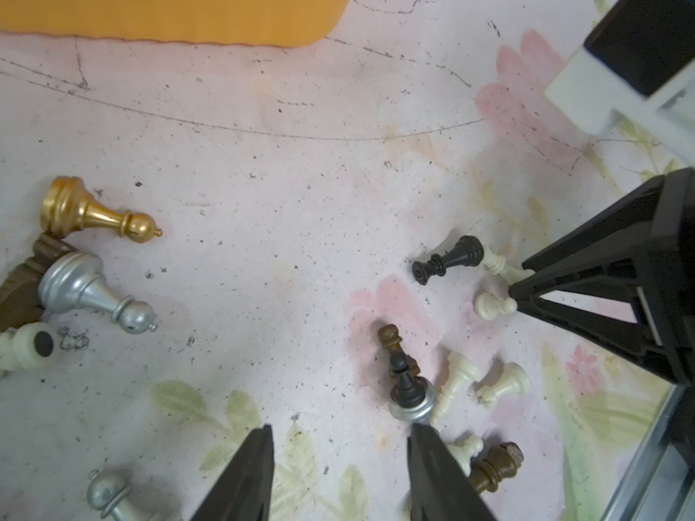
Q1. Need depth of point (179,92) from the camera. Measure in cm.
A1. ~17.8 cm

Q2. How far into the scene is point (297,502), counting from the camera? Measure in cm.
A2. ~16.4 cm

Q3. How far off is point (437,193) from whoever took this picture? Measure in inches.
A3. ~8.6 in

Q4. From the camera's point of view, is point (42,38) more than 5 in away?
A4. yes

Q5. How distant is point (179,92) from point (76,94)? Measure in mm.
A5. ~46 mm

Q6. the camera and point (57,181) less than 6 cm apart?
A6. no

